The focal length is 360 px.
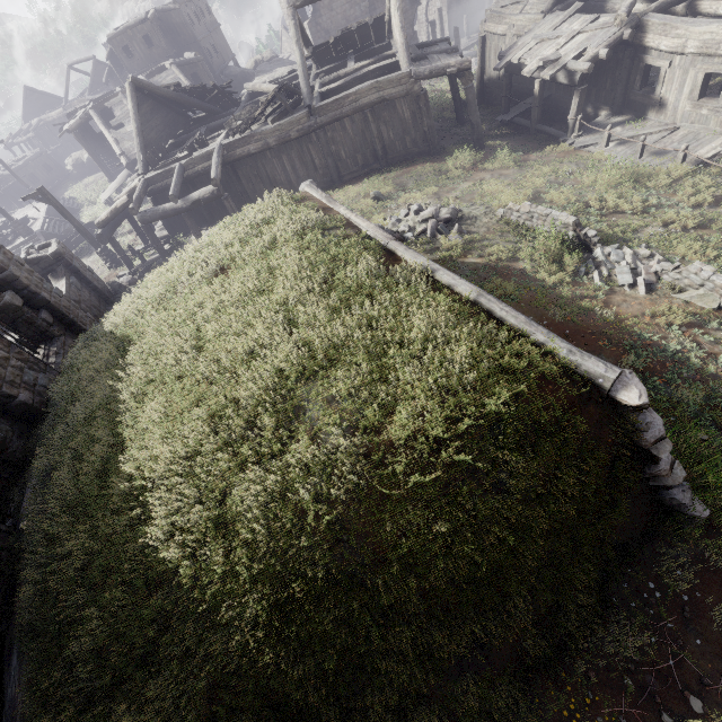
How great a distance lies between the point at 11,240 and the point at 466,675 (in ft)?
124

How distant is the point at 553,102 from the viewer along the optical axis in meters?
18.3

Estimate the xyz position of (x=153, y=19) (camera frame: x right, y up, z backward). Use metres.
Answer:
(-18.96, 31.25, -33.06)

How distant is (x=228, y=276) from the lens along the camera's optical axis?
245 inches

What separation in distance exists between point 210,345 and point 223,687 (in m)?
3.66

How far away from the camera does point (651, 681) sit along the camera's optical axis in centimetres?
400

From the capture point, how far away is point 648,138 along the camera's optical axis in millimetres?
14148

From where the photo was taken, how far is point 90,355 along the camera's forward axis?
22.2ft

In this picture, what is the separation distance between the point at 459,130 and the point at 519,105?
3.07 meters

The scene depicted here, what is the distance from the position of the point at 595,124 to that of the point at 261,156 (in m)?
15.1

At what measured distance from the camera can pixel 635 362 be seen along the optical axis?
7082mm

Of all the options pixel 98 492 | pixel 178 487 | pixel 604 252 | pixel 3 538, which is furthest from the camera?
pixel 604 252

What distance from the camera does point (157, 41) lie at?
33.4m

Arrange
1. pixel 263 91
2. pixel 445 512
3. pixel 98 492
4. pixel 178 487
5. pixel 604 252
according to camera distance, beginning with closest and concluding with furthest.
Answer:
1. pixel 445 512
2. pixel 178 487
3. pixel 98 492
4. pixel 604 252
5. pixel 263 91

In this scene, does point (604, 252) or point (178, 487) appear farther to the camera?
point (604, 252)

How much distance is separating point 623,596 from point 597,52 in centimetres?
1823

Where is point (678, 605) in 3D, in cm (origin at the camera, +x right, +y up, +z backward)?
(390, -300, -443)

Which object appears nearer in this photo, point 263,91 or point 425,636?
point 425,636

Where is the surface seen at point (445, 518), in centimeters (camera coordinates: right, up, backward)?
(81, -152, -349)

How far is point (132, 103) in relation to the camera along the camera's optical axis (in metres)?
18.7

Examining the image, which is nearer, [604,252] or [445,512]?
[445,512]

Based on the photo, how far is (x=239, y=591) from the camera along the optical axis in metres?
3.42

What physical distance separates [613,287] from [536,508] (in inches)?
302
